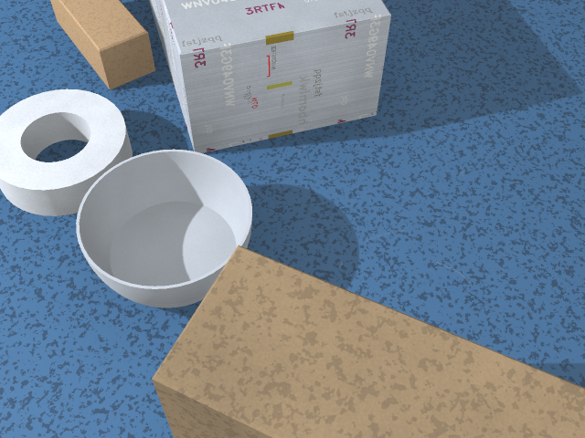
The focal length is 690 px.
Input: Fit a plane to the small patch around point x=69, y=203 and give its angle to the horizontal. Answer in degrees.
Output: ~90°
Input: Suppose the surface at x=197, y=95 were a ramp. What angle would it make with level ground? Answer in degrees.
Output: ~90°
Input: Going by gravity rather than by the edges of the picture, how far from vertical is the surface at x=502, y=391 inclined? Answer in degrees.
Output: ~90°
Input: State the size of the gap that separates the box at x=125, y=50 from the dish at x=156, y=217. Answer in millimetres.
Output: ~78 mm
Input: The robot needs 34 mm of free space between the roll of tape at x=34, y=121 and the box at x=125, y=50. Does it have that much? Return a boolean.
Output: false
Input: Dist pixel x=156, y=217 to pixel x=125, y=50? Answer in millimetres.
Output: ~99 mm
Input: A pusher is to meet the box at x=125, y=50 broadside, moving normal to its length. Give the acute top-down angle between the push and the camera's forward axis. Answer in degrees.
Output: ~55°
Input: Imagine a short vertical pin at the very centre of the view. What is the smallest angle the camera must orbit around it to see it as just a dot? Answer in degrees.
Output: ~37°
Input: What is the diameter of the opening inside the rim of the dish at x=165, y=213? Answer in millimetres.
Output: ~69 mm
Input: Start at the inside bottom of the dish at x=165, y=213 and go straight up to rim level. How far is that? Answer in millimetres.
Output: ~27 mm
